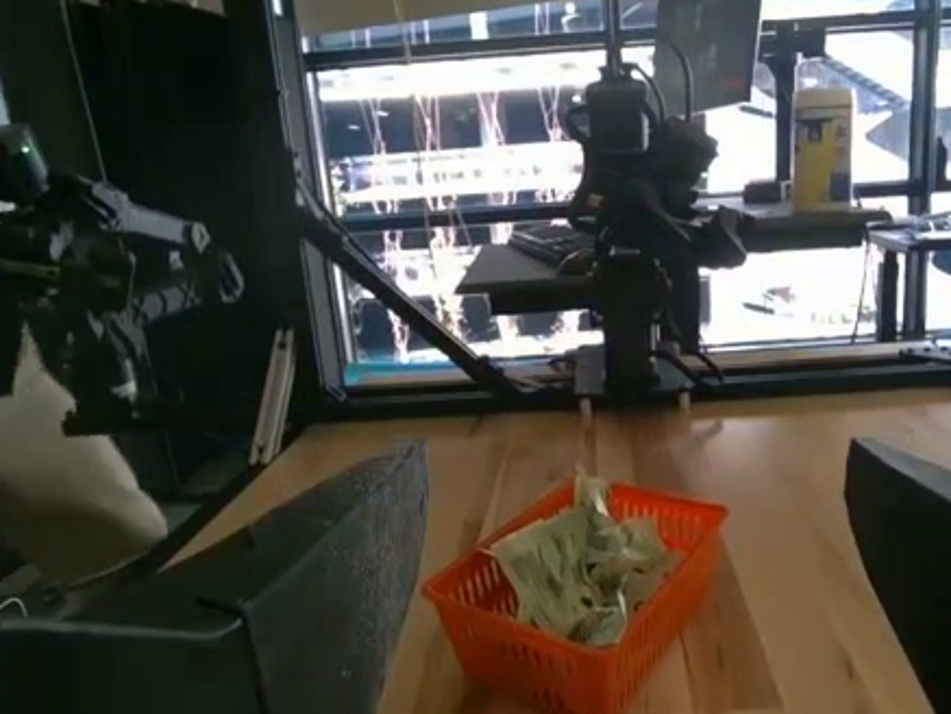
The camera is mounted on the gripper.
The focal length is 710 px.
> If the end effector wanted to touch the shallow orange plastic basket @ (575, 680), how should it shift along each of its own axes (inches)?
left: 0.5 inches, down: 8.1 inches, forward: 6.1 inches
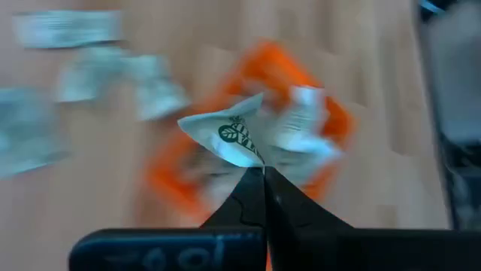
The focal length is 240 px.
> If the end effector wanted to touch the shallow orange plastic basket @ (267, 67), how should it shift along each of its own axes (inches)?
right: 0.6 inches, up: 1.5 inches, forward: 6.0 inches
